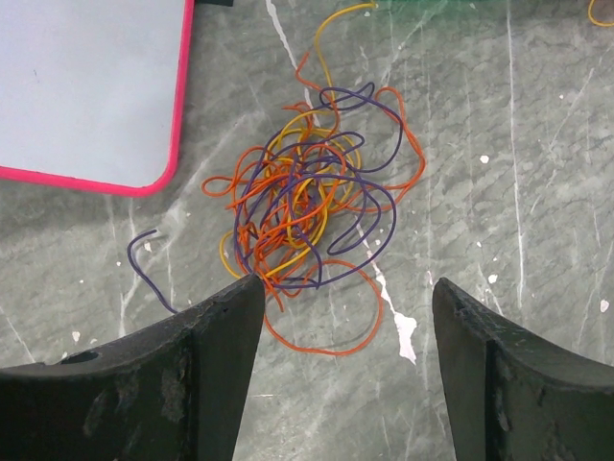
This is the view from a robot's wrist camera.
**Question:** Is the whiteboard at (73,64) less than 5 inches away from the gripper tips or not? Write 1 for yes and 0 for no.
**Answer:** 0

